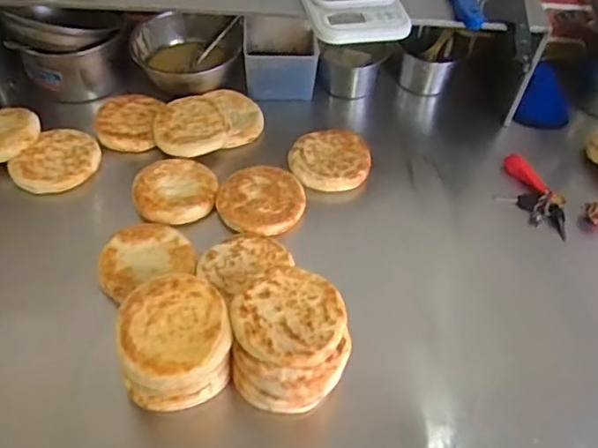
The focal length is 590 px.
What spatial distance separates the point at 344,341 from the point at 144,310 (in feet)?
0.75

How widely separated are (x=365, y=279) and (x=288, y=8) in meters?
0.51

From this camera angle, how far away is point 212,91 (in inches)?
41.52

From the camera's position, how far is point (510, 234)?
96.4 centimetres

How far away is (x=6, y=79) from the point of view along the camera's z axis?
1.05 m

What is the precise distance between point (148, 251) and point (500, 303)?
0.60 meters

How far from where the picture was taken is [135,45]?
1069 millimetres

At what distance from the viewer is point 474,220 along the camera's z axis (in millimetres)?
990

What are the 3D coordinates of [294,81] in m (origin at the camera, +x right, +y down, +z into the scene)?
(-0.009, -0.260, 1.078)

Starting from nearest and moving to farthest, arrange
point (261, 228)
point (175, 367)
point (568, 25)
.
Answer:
1. point (175, 367)
2. point (261, 228)
3. point (568, 25)

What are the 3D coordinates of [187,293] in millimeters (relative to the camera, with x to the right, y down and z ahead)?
(-128, 79, 677)

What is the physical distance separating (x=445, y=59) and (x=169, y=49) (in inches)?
20.01

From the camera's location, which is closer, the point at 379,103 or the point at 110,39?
the point at 110,39

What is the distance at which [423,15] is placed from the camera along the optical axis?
940 millimetres

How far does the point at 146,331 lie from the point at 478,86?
0.74 meters

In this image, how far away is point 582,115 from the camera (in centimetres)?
111.1

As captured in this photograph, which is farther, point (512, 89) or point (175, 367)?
point (512, 89)

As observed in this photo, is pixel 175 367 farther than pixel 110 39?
No

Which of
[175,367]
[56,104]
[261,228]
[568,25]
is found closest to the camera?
[175,367]

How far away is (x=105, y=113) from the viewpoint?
100.1 centimetres

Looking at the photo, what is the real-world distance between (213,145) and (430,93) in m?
0.44

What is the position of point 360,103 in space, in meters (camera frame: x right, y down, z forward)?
(0.117, -0.229, 1.124)

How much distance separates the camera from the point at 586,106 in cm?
109.6
